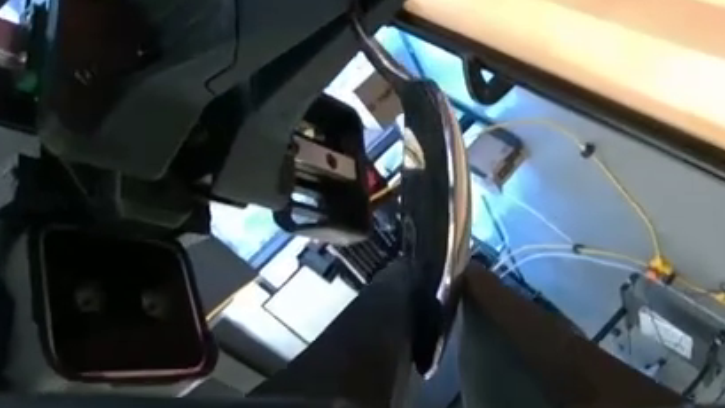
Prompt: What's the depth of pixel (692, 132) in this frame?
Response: 0.487 m

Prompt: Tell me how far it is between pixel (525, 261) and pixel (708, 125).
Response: 4.234 m

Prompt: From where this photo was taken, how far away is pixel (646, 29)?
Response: 0.440 m

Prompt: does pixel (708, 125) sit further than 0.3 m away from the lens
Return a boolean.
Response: True

